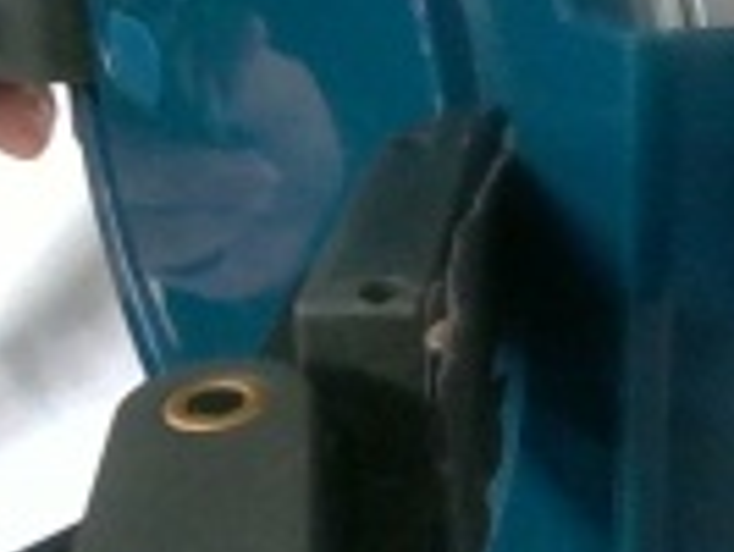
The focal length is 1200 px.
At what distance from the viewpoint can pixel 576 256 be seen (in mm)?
90

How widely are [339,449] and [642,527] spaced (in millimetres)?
29

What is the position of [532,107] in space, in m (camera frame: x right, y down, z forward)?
(0.013, -0.013, 0.091)

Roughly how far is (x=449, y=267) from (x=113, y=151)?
152mm

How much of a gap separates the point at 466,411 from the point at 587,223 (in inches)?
0.68

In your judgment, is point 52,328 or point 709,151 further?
point 52,328

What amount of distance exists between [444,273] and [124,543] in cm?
2.5

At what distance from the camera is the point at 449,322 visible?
0.256ft

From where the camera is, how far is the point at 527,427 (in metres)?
0.10

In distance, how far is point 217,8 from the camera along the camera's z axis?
175mm

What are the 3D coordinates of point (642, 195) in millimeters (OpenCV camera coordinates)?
(20, -6, 84)

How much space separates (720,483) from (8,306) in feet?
1.00

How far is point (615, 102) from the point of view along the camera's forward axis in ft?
0.27

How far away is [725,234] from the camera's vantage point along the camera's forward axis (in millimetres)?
87

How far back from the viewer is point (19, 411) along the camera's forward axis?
330 mm

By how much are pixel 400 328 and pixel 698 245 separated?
2.7 cm

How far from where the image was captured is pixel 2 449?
0.33 metres

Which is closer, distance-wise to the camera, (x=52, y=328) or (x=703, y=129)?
(x=703, y=129)

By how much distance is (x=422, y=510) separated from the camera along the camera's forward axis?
0.252 ft

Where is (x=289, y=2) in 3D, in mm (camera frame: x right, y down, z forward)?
(-10, -36, 158)
